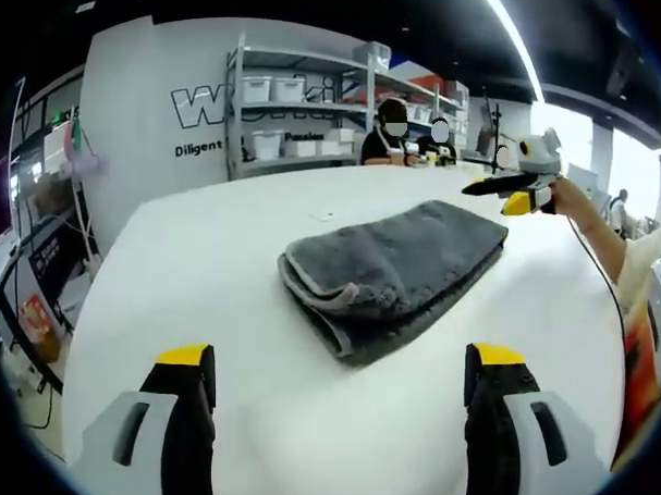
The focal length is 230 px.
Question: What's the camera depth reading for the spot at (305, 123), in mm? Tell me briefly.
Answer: Estimated at 2607 mm.

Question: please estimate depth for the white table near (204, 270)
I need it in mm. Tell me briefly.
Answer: Maybe 286 mm.

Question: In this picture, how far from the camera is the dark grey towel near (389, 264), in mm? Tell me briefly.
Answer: The depth is 243 mm.

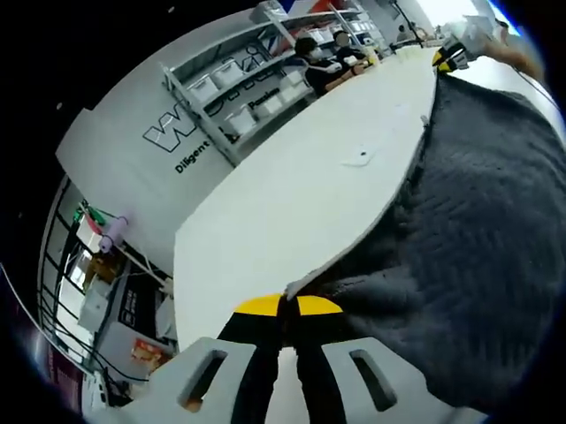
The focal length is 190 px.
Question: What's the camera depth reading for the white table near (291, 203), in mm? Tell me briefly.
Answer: Estimated at 327 mm.

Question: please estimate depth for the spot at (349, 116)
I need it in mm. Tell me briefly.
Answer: Maybe 458 mm.

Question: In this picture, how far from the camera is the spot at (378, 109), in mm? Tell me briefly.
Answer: The depth is 388 mm.

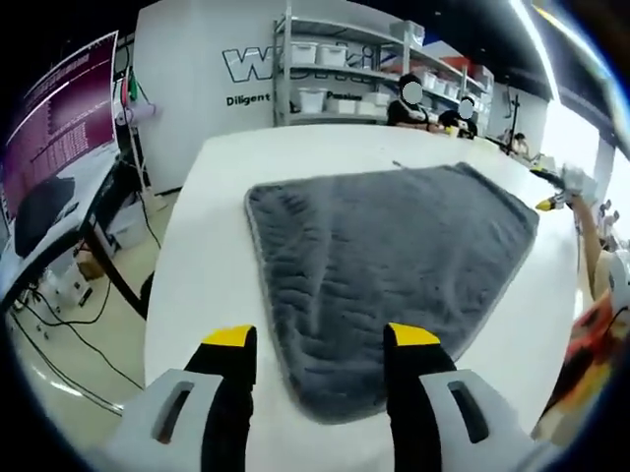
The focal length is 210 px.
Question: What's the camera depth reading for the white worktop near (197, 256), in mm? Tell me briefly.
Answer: Estimated at 219 mm.

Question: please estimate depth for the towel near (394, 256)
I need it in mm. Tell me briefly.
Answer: Maybe 216 mm.

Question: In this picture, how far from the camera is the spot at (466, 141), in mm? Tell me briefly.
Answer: The depth is 1173 mm.

